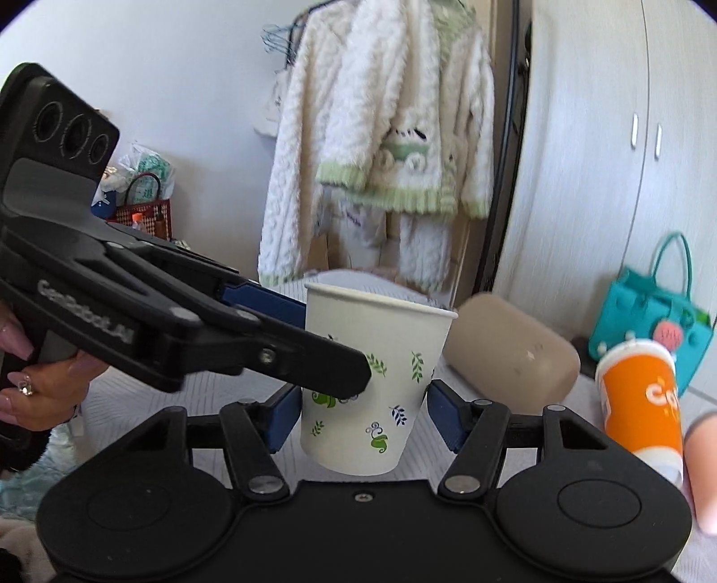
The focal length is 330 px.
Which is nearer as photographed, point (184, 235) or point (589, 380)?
point (589, 380)

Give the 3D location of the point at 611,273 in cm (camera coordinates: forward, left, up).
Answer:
(69.4, -66.2, 10.5)

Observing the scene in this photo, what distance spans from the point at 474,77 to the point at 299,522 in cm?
96.2

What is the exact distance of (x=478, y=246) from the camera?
1.139 m

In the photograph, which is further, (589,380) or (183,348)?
(589,380)

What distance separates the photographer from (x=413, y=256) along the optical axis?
1.049m

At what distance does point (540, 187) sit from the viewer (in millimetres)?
764

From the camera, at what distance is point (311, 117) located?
806mm

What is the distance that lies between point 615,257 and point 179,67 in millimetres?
1574

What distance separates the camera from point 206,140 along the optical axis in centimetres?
108.2

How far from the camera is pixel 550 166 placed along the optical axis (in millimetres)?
726

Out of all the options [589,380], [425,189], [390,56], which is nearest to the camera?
[589,380]

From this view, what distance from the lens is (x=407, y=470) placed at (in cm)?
19.1

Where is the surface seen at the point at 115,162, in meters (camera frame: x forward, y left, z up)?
(0.845, 0.867, 0.530)

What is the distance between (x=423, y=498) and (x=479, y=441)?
0.087 feet

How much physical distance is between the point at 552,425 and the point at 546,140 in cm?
91.8

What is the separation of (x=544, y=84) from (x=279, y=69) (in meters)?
1.036

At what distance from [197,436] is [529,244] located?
0.941m

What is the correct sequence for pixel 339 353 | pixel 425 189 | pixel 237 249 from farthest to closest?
pixel 237 249, pixel 425 189, pixel 339 353

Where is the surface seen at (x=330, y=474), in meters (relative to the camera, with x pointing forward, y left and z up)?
(0.181, 0.018, -0.096)

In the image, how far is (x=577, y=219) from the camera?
72.1cm

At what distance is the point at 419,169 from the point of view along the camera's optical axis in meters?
0.673

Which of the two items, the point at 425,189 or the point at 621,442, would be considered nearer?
the point at 621,442
